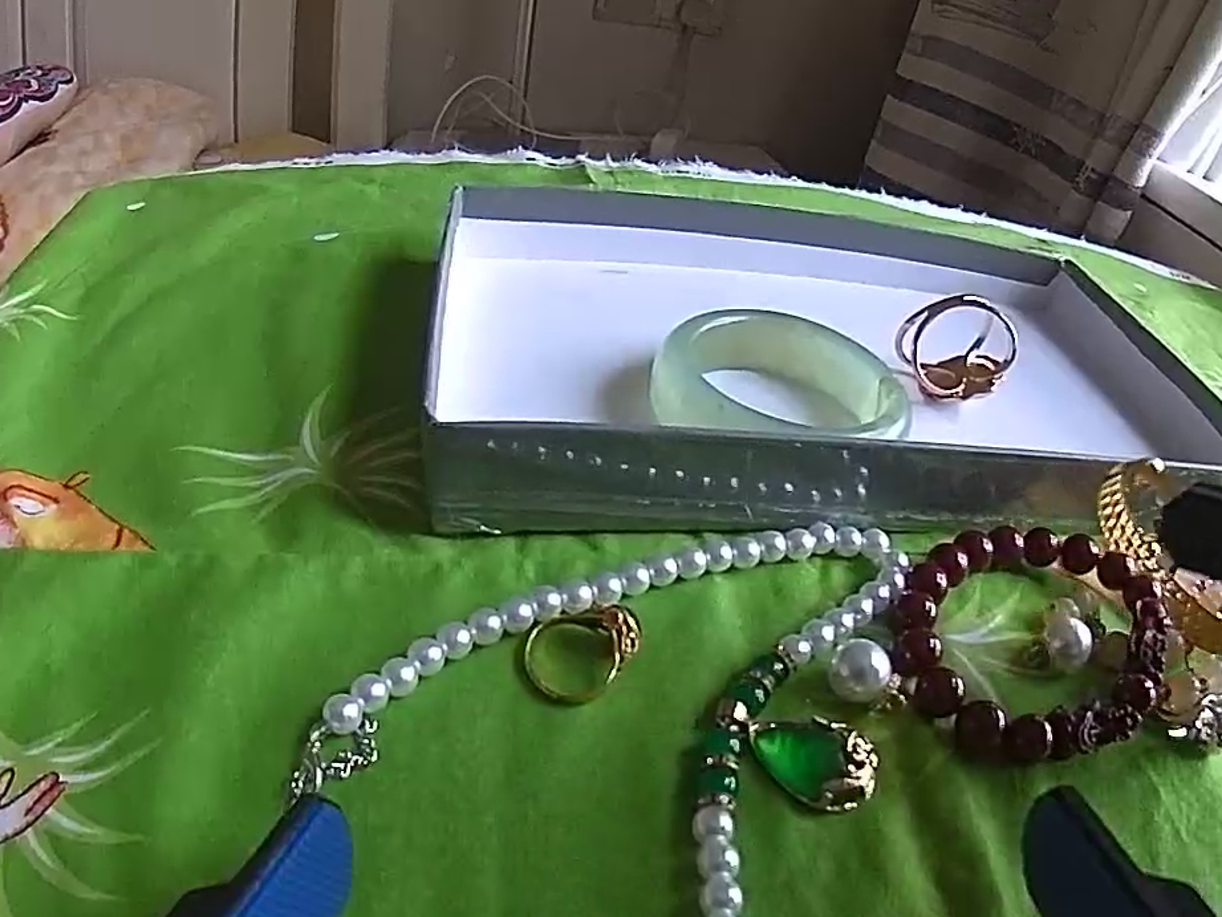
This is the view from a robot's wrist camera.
(1) Dragging the green pendant to the right in the image: away from the centre or toward the centre?
Solution: Away from the centre
(2) From the viewpoint of someone looking back toward the camera, is the green pendant on their right or left?
Solution: Left
